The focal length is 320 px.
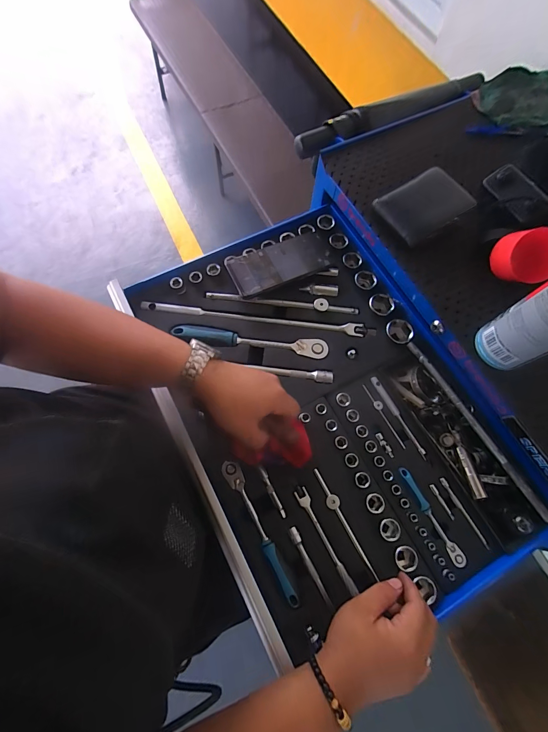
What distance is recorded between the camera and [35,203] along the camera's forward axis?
5.465 feet

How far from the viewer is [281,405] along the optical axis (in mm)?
378

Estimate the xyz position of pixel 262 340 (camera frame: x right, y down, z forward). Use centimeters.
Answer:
(-1.7, -3.9, 49.9)

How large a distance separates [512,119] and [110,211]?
5.775ft

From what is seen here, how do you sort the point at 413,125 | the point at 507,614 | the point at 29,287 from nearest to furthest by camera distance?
1. the point at 29,287
2. the point at 413,125
3. the point at 507,614

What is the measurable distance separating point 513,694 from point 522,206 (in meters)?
1.51

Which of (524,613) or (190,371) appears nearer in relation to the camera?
(190,371)

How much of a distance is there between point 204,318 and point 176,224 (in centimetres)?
147.4

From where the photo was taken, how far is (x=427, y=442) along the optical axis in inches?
17.89

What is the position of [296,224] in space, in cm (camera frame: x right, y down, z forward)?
(3.9, -24.3, 55.6)

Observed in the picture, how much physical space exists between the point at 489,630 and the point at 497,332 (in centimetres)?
133.4

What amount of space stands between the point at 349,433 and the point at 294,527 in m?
0.14

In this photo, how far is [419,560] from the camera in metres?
0.39

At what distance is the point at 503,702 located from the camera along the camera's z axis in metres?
1.05

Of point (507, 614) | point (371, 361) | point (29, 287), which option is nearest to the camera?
point (29, 287)

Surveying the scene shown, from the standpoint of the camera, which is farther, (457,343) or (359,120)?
(359,120)

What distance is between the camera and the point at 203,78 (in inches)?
57.09

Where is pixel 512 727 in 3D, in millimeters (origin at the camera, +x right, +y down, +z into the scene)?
(754, 1143, 1018)

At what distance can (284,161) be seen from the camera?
139.8 cm

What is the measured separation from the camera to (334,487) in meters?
0.43

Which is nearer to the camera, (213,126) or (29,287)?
(29,287)

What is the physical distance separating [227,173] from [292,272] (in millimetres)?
1396

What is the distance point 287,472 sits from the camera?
0.43 meters
